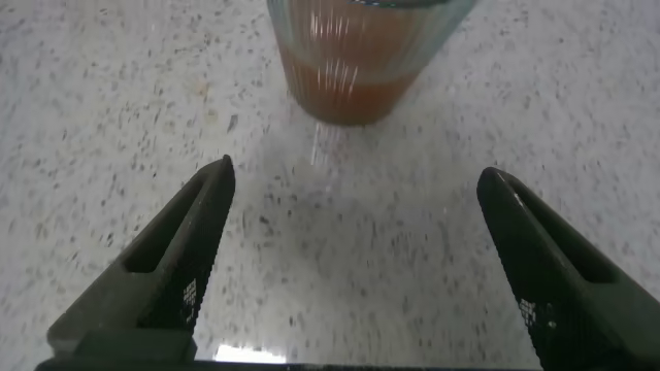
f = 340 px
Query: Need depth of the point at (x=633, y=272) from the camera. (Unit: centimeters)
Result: around 18.9 cm
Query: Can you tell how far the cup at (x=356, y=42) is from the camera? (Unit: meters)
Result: around 0.112 m
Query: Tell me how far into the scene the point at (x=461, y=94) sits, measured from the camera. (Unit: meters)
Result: around 0.202 m
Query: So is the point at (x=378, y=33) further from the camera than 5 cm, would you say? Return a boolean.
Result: true
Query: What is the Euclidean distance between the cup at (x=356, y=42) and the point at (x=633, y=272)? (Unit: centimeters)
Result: around 20.6 cm
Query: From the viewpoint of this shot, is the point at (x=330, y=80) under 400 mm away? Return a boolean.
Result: true
